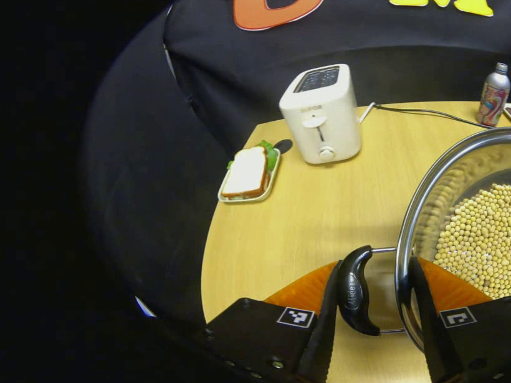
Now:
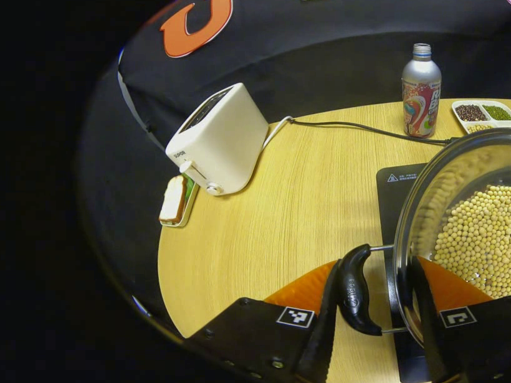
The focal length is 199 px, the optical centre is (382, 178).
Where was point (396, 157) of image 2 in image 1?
hidden
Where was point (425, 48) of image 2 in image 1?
[504, 67]
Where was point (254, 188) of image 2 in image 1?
[366, 155]
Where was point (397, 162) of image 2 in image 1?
hidden
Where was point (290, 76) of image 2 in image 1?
[372, 69]
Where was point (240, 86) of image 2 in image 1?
[345, 66]
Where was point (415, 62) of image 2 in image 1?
[496, 74]
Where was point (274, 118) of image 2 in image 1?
hidden
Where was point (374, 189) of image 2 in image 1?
hidden
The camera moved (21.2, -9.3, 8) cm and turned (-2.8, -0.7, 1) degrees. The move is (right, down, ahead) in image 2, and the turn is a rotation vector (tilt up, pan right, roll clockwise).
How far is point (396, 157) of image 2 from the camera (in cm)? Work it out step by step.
Match in image 1: hidden, so can't triangulate
Depth ≈ 33.7 cm
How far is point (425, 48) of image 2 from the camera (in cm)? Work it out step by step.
Match in image 1: (504, 67)
Lens distortion: too large to triangulate
Depth ≈ 22.1 cm
